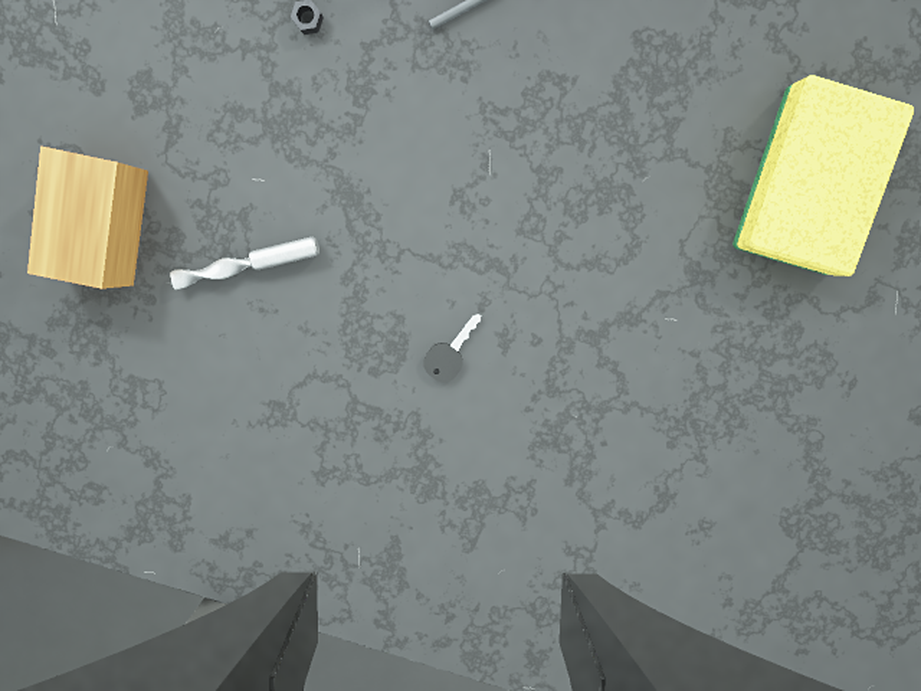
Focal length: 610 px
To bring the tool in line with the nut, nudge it left.
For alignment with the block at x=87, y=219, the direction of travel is left.
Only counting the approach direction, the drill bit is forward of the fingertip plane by 29.3 cm.
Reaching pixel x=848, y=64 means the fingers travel 25.1 cm right, 17.5 cm up and 29.7 cm forward.
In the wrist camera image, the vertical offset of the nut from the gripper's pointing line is 20.6 cm up.
